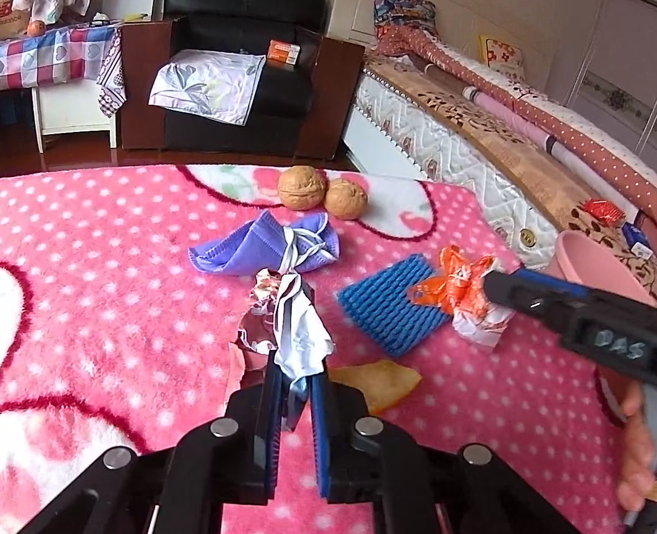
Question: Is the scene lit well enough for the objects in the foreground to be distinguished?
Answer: Yes, the scene is brightly lit and the foreground objects are clearly distinguishable.

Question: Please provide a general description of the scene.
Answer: A black two-fingered gripper reaches over a pink, white-dotted cloth on which walnuts, crumpled wrappers, a blue knitted square and a purple piece of material are lying. A hand and part of another black tool are visible at the right edge. In the background there are a dark seat with a pale cloth on it and a bed with patterned bedding.

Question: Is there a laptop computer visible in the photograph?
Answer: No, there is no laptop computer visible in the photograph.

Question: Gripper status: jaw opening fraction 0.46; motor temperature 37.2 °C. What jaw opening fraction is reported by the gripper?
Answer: The reported fraction is 0.46.

Question: How far away from the viewer does the point at column 130, row 451 sit?
Answer: 0.061 meters

Question: Which object has the greater depth, the point at column 447, row 128 or the pink blanket near column 73, row 285?
Answer: the point at column 447, row 128

